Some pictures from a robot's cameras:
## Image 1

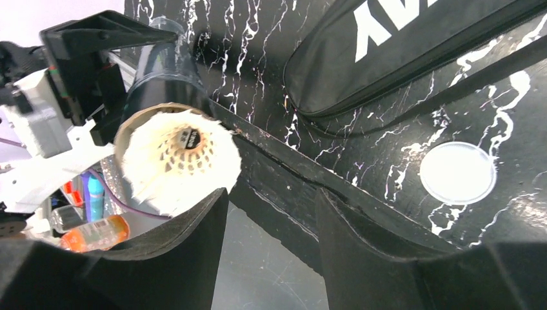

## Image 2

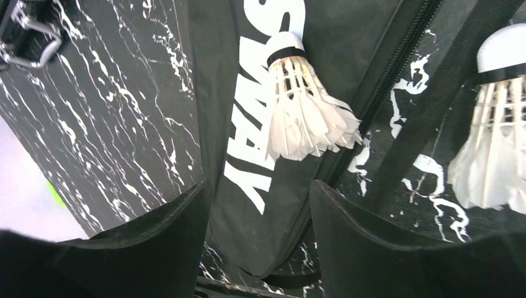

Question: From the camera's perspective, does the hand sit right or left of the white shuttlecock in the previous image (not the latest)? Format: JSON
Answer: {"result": "right"}

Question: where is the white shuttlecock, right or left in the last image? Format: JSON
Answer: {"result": "right"}

